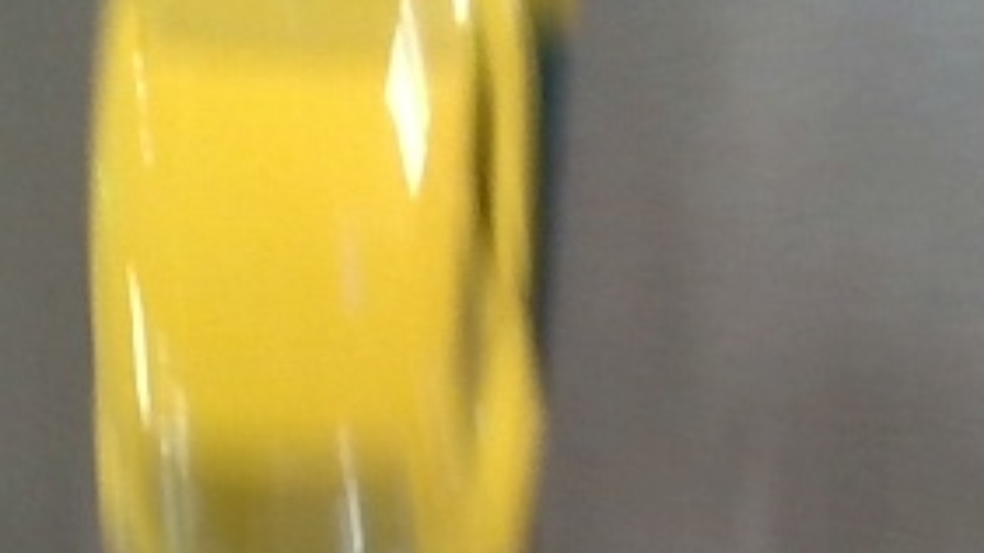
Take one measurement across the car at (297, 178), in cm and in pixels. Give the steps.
True span ~ 4.0 cm
Opposite edges: (94, 171), (538, 187)
Span in the image = sqrt((538 - 94)**2 + (187 - 171)**2) = 444 px
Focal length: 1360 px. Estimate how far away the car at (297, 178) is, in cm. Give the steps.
Depth = focal length * true span / span in the image = 1360 * 4.0 / 444 = 12.3 cm
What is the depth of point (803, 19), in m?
0.151
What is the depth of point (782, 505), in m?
0.160
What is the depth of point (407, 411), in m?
0.117
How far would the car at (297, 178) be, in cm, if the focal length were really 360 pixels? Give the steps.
Depth = focal length * true span / span in the image = 360 * 4.0 / 444 = 3.2 cm
